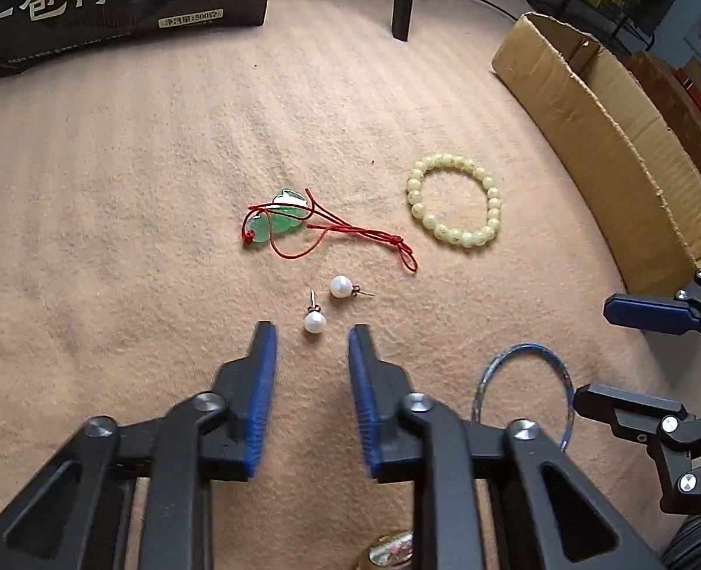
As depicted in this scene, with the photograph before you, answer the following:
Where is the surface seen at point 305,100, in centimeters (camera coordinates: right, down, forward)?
(-2.4, -10.6, 18.7)

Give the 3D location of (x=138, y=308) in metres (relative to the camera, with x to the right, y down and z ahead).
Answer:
(-0.084, 0.011, 0.126)

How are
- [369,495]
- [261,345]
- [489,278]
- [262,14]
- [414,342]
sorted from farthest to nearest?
[262,14] → [489,278] → [414,342] → [369,495] → [261,345]

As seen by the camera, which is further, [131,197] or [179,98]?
[179,98]

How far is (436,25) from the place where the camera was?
0.276 meters

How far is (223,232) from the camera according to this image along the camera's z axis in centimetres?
14.7

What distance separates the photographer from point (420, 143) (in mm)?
197

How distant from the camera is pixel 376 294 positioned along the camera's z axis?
155mm

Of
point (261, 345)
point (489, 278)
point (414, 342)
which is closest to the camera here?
point (261, 345)

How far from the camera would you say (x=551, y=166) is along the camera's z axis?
22.8 centimetres

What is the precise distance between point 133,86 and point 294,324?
6.74 inches

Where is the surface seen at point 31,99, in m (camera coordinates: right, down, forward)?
(-0.205, -0.115, 0.138)

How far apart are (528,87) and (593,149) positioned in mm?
75

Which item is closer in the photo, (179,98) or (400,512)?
(400,512)

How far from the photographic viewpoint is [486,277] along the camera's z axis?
175 mm

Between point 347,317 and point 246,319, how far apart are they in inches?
1.61

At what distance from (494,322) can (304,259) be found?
0.317ft

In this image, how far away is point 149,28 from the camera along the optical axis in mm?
170

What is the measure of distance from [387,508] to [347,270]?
0.340 ft

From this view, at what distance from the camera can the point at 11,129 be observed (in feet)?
0.419

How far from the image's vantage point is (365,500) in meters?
0.125

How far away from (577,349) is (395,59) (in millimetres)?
232
